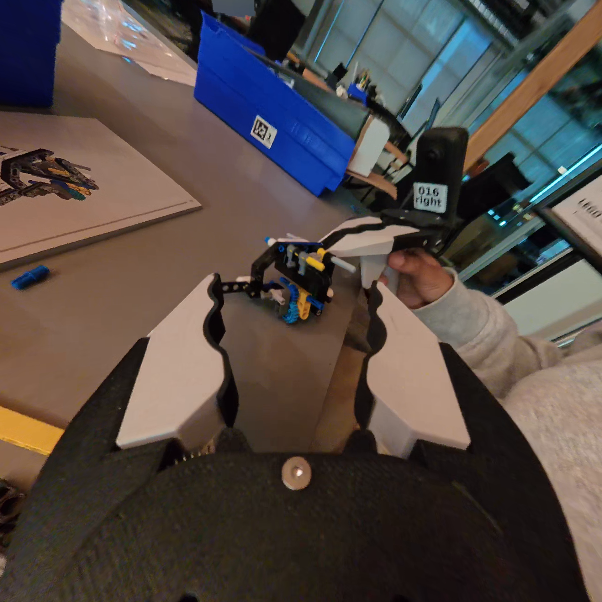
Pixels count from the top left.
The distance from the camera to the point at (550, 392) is 18.4 centimetres.
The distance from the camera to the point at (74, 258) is 15.2 centimetres.
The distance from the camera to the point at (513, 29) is 378.9 centimetres.
